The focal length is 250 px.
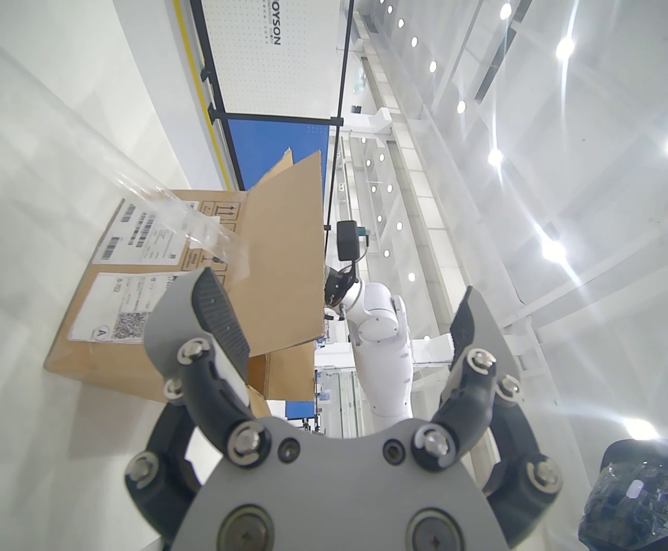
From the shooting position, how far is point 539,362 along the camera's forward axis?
12.460ft

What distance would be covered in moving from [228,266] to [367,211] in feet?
25.167

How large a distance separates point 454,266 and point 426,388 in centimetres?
284.4

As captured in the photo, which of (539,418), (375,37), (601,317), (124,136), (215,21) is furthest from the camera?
(375,37)

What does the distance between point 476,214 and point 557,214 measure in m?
1.362

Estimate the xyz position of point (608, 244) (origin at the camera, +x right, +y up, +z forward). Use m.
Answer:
(3.375, 0.386, 2.905)

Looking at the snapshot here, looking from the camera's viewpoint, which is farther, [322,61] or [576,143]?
[576,143]

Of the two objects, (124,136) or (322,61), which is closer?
(124,136)

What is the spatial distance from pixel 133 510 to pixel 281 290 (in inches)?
15.74

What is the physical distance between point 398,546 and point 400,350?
0.415m

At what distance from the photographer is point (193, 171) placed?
1838mm

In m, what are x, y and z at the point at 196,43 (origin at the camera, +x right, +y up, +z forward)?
(-1.095, 1.749, 1.746)

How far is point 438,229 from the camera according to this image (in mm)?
5459

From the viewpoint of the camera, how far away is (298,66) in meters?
1.873

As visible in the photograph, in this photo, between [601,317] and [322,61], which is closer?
[322,61]

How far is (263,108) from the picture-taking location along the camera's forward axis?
2104 millimetres

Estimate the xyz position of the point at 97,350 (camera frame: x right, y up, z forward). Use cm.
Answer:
(-22.6, -7.0, 21.9)

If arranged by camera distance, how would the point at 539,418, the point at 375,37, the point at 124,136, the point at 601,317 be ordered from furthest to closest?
1. the point at 375,37
2. the point at 539,418
3. the point at 601,317
4. the point at 124,136

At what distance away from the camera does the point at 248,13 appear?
159.2 centimetres

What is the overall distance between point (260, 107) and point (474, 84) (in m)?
4.524

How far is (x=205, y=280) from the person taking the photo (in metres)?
0.103

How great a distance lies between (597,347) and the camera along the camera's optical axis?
3.054 m

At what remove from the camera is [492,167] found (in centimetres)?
442.7
